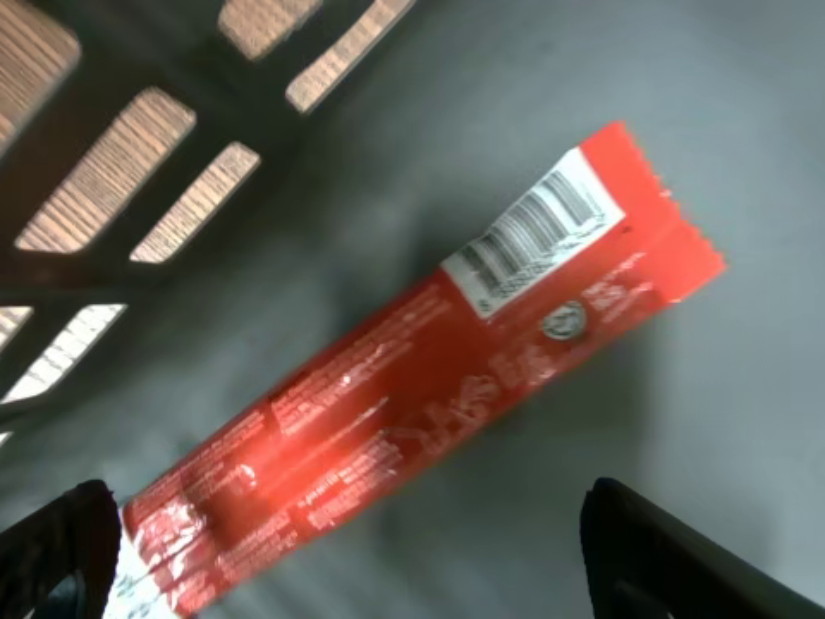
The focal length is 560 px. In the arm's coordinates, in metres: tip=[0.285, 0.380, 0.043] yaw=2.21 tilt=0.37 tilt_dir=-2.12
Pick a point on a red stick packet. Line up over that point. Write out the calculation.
Red stick packet: at (588, 257)
Spot straight below the gripper: (360, 468)
Error right in the image ≈ 0.043 m
Error up in the image ≈ 0.043 m
Image right, in the arm's axes = (cos(yaw), sin(yaw)) = (cos(2.21), sin(2.21)) = (-0.597, 0.803)
Image up, in the arm's axes = (-sin(yaw), cos(yaw)) = (-0.803, -0.597)
Move = error right · image right + error up · image up = 0.043 · (-0.597, 0.803) + 0.043 · (-0.803, -0.597) = (-0.060, 0.009) m
Target = tip + move = (0.285, 0.380) + (-0.060, 0.009) = (0.225, 0.389) m
Distance to move = √((-0.060)² + 0.009²) = 0.061 m
Lined up already (within 0.02 m)? 0.061 ≥ 0.02, so no
